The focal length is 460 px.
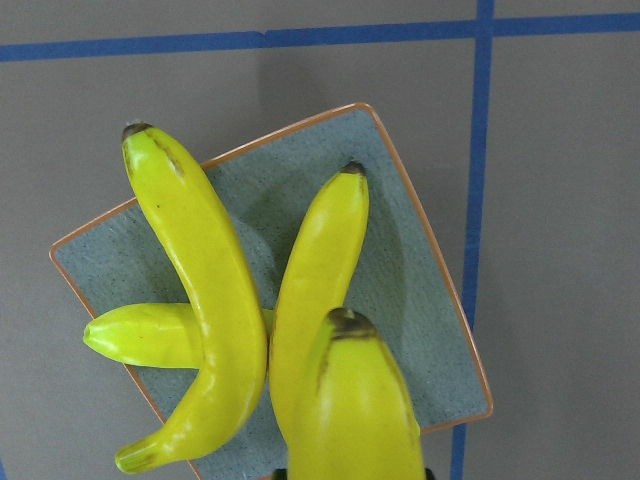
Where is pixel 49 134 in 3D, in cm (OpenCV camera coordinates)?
(-18.6, -7.4, 31.8)

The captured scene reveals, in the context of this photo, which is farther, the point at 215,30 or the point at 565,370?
the point at 565,370

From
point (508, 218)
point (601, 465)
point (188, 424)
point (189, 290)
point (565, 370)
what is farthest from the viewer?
point (601, 465)

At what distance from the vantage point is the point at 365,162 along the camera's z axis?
9.95 inches

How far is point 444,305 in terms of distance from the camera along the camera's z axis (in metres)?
0.278

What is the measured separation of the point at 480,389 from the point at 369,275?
9.9 cm

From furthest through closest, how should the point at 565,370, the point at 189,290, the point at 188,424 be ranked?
1. the point at 565,370
2. the point at 188,424
3. the point at 189,290

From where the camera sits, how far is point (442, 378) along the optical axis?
29.6 centimetres

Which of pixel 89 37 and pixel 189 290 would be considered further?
pixel 89 37

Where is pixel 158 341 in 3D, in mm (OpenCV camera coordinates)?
(-96, 59, 275)

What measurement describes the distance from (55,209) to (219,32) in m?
0.174

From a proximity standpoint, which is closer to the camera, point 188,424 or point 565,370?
point 188,424

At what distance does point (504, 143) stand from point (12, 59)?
0.326 metres

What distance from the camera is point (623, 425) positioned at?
14.20 inches

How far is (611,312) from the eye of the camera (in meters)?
0.331

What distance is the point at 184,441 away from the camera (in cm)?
26.6

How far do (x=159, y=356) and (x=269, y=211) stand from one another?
0.109 meters

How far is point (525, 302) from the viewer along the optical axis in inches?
13.13

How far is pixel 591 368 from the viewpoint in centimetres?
34.7

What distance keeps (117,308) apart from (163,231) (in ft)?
0.262

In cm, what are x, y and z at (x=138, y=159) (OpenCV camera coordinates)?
(-8.8, -4.0, 22.5)

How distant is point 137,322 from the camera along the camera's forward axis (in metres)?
0.271
